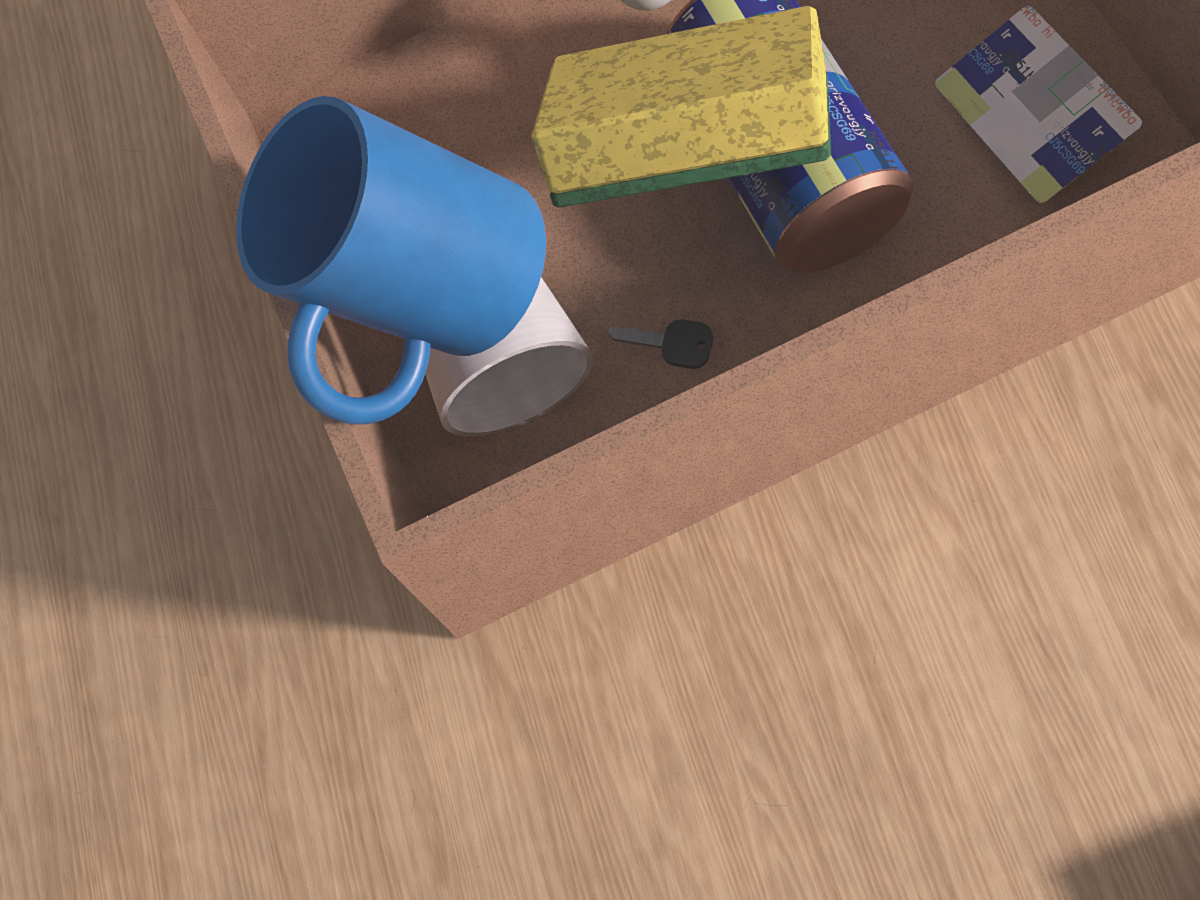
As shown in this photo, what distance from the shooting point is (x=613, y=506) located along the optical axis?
0.566 meters

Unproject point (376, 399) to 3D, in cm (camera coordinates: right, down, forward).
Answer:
(-8.2, -1.9, 53.8)

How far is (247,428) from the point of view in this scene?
67.2 cm

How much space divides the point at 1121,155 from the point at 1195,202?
0.112m

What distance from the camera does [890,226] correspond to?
2.108ft

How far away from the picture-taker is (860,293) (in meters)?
0.652

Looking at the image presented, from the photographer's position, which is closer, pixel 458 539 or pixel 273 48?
pixel 458 539

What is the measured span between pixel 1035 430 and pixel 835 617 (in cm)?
11.8

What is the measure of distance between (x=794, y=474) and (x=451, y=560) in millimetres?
168

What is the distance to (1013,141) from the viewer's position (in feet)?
2.150

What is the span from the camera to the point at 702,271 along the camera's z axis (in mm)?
666

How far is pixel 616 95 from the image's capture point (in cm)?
57.7

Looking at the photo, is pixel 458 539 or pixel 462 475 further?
pixel 462 475

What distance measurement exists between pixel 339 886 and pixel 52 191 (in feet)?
1.229

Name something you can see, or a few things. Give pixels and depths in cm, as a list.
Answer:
- card [1037,104]: 65.4 cm
- key [673,342]: 65.2 cm

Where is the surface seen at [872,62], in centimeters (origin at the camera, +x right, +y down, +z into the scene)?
(12.9, -18.3, 69.2)

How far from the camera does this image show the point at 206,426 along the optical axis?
675 millimetres

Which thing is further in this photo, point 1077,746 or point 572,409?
point 572,409
